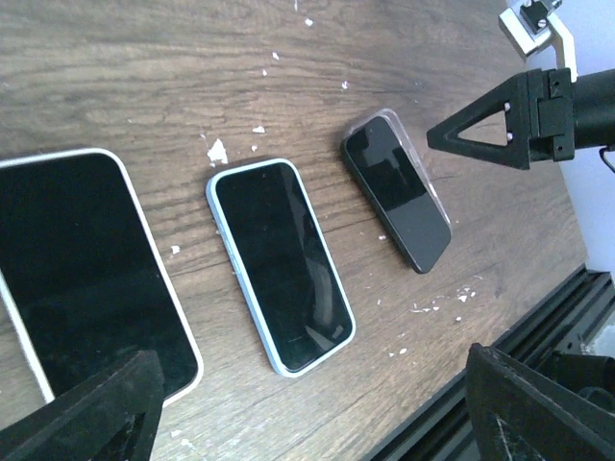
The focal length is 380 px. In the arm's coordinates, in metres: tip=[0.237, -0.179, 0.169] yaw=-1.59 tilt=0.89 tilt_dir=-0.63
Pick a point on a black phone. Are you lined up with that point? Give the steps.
Black phone: at (375, 156)
Spot straight below the gripper: (157, 349)
Gap right in the picture ≈ 0.175 m
Gap up in the picture ≈ 0.168 m
Picture right, in the arm's axes = (cos(yaw), sin(yaw)) = (cos(-1.59), sin(-1.59)) = (-0.019, -1.000)
Picture up, in the arm's axes = (-sin(yaw), cos(yaw)) = (1.000, -0.019)
Move = gap right × picture right + gap up × picture up = 0.175 × (-0.019, -1.000) + 0.168 × (1.000, -0.019) = (0.165, -0.178) m
Target = tip + move = (0.237, -0.179) + (0.165, -0.178) = (0.402, -0.357) m
Length of the move = √(0.165² + (-0.178)²) = 0.243 m
Lined up (within 0.02 m)? 0.243 ≥ 0.02, so no
